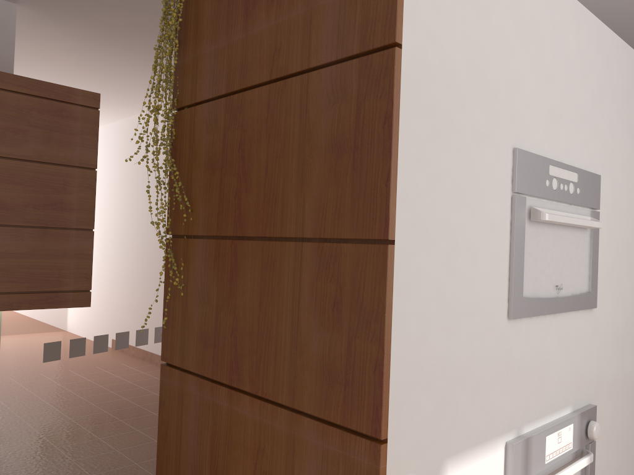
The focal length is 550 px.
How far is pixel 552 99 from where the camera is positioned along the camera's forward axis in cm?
162

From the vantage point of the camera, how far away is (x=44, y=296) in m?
2.90

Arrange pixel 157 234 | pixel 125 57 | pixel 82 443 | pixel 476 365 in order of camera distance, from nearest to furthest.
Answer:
pixel 476 365 < pixel 157 234 < pixel 82 443 < pixel 125 57

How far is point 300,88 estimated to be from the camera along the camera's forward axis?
51.6 inches

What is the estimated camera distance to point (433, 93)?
1200 millimetres

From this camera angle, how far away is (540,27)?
1563 millimetres

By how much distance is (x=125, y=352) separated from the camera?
5.70 meters

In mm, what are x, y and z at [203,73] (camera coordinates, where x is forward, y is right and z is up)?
(1626, -336, 485)

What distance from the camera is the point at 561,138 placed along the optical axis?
1675 mm

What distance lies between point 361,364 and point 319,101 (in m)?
0.60

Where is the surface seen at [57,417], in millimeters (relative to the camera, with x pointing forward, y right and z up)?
(3602, -1704, -1180)

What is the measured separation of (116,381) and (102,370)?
1.47 feet

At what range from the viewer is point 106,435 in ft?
10.8

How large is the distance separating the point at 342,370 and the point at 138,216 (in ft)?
16.0

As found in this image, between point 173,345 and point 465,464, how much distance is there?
0.90 m

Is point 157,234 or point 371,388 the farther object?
point 157,234

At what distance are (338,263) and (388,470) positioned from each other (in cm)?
43

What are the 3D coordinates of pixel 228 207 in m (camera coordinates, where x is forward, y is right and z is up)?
(1.51, -0.24, 0.08)

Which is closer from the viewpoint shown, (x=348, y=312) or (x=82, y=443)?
(x=348, y=312)

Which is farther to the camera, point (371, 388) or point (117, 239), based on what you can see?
point (117, 239)

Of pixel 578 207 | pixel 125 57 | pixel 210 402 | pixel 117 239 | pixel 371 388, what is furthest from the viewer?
pixel 117 239

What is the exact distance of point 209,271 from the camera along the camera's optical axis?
5.12 ft

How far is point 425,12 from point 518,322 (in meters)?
0.84
